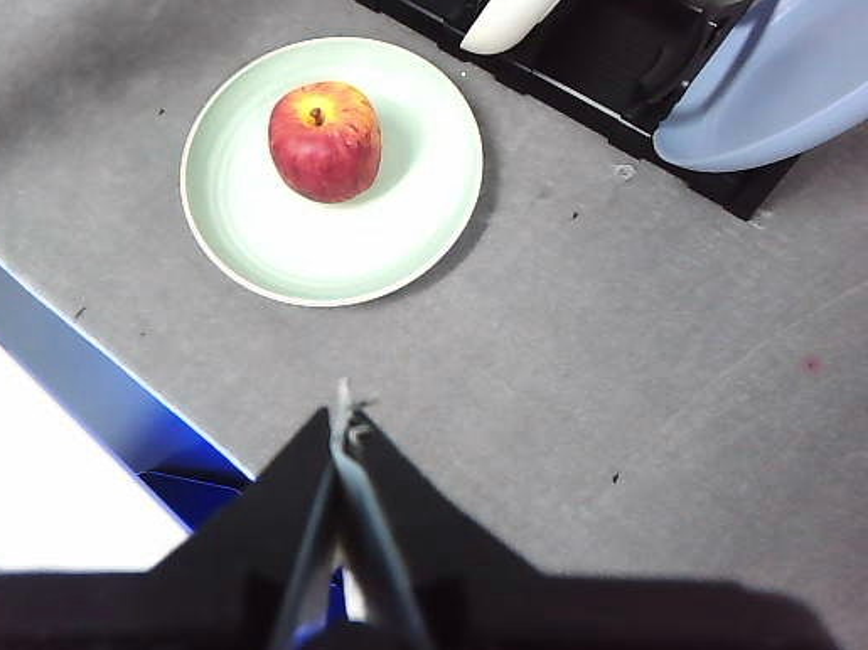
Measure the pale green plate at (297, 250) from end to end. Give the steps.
Real size ≈ 19.7 cm
Endpoints: (181, 171), (481, 171)
Size in pixels = 481 − 181 = 300 px
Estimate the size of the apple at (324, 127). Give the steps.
Real size ≈ 7.4 cm
Endpoints: (324, 81), (324, 202)
Size in pixels = 202 − 81 = 121 px
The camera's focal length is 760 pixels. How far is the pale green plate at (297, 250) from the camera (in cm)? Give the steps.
Distance = focal length × real size ÷ size in pixels = 760 × 19.7 ÷ 300 = 49.9 cm
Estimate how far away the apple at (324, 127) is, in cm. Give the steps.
Distance = focal length × real size ÷ size in pixels = 760 × 7.4 ÷ 121 = 46.5 cm
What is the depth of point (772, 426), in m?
0.432
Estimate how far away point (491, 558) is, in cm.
8.3
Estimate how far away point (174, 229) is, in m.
0.520
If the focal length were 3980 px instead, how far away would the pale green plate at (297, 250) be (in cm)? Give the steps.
Distance = focal length × real size ÷ size in pixels = 3980 × 19.7 ÷ 300 = 261.4 cm
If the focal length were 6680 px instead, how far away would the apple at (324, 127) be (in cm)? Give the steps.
Distance = focal length × real size ÷ size in pixels = 6680 × 7.4 ÷ 121 = 408.5 cm
